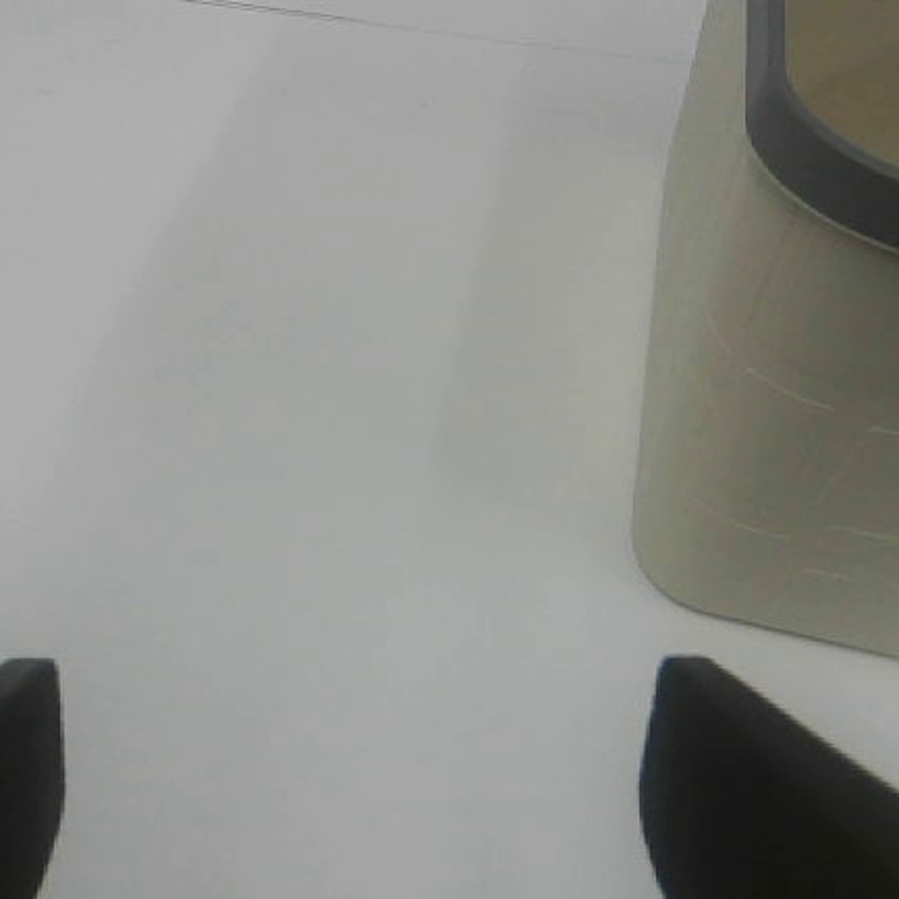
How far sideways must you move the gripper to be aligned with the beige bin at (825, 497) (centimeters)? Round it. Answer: 15 cm to the right
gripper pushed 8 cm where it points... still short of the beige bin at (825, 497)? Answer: yes
